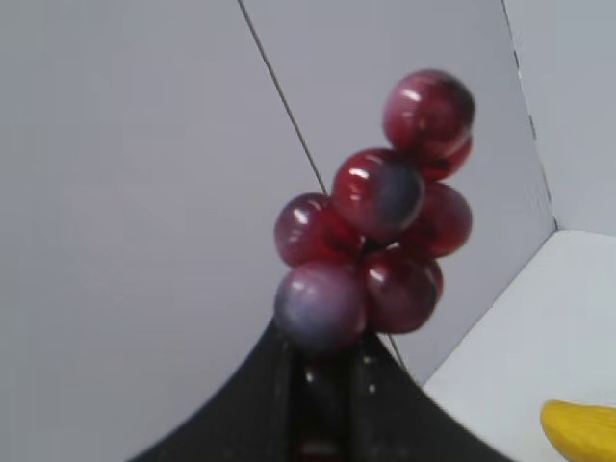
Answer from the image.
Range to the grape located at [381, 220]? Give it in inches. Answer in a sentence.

The distance from the camera to the grape located at [381, 220] comes out to 4.0 inches.

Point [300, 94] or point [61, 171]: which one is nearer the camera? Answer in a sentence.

Between point [61, 171] and point [300, 94], the nearer to the camera turns out to be point [61, 171].

